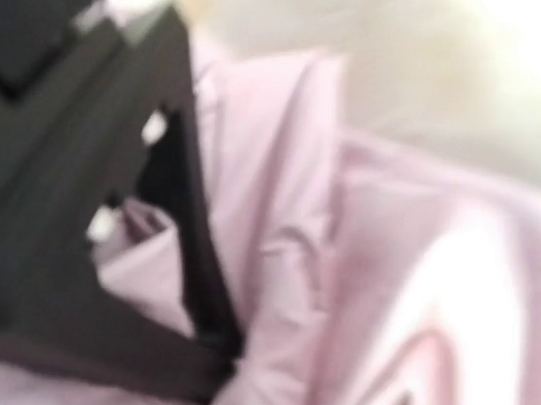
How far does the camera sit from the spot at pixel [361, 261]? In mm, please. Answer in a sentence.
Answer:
It's roughly 127 millimeters from the lens.
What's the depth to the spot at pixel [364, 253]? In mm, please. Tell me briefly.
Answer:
About 128 millimeters.
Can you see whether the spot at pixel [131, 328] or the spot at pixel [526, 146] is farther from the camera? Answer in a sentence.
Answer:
I'd go with the spot at pixel [526, 146].
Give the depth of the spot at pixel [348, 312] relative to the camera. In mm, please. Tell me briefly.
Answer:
About 122 millimeters from the camera.
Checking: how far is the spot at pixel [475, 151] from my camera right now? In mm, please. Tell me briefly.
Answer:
Depth: 121 millimeters.
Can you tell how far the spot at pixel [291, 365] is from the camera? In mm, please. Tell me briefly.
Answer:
112 millimeters from the camera.
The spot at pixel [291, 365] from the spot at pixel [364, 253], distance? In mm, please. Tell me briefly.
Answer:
35 millimeters or so.
